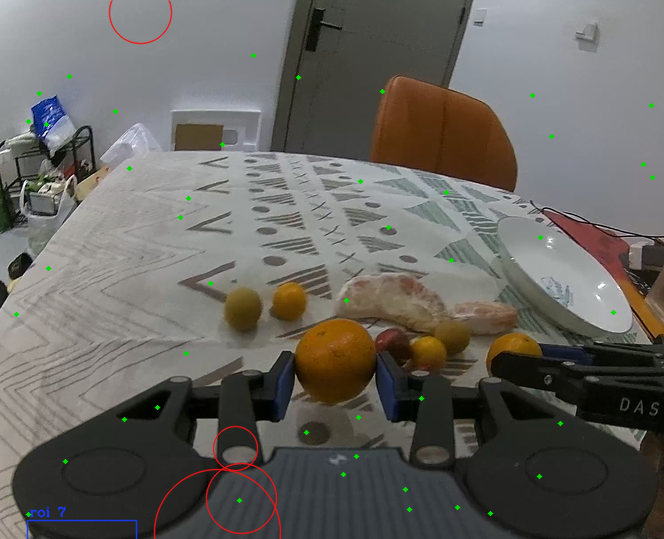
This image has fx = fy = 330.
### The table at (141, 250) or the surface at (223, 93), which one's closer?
The table at (141, 250)

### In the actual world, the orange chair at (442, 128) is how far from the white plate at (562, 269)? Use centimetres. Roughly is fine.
55 cm

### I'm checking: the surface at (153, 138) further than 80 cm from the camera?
Yes

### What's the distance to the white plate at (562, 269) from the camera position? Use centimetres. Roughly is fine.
36 cm

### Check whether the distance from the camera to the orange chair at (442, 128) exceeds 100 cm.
No

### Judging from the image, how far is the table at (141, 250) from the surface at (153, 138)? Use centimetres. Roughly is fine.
144 cm

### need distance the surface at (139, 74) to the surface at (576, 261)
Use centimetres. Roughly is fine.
178 cm

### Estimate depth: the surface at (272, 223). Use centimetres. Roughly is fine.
31 cm

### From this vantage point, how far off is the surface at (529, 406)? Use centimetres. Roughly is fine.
7 cm

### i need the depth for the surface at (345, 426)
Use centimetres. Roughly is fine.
17 cm

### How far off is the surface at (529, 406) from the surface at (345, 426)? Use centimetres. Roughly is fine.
11 cm

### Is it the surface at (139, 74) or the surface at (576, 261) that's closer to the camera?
The surface at (576, 261)

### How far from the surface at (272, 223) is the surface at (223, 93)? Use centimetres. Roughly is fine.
142 cm

